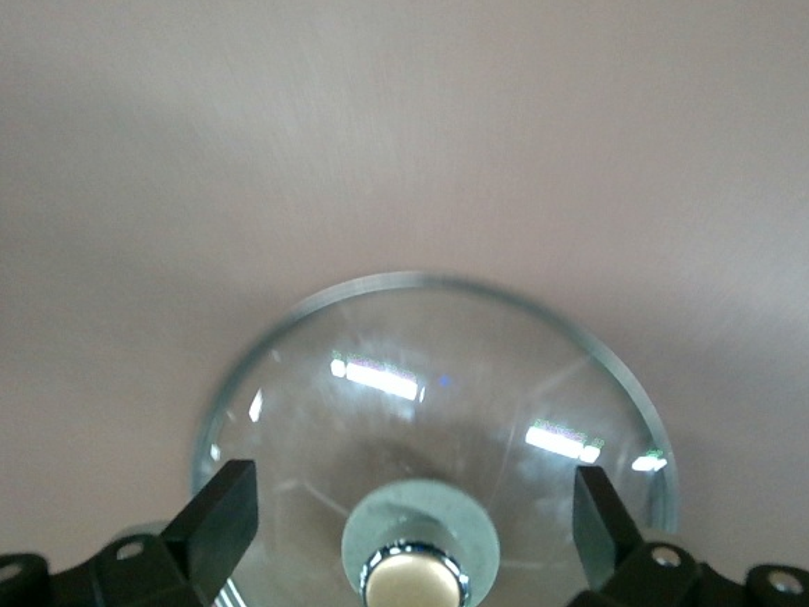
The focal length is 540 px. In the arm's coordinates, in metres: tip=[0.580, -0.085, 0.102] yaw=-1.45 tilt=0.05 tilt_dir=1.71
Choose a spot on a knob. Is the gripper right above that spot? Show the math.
Knob: at (412, 582)
Going straight down, the gripper lands at: (439, 398)
Gap right in the image ~ -0.007 m
Gap up in the image ~ -0.060 m
Image right, in the arm's axes = (cos(yaw), sin(yaw)) = (cos(-1.45), sin(-1.45)) = (0.121, -0.993)
Image up, in the arm's axes = (-sin(yaw), cos(yaw)) = (0.993, 0.121)
Move = gap right * image right + gap up * image up = -0.007 * (0.121, -0.993) + (-0.060) * (0.993, 0.121) = (-0.060, 0.000) m
Goal = tip + move = (0.580, -0.085) + (-0.060, 0.000) = (0.520, -0.085) m
Length of the move = sqrt((-0.060)**2 + 0.000**2) = 0.060 m
Lined up (within 0.02 m)? 0.060 >= 0.02, so no
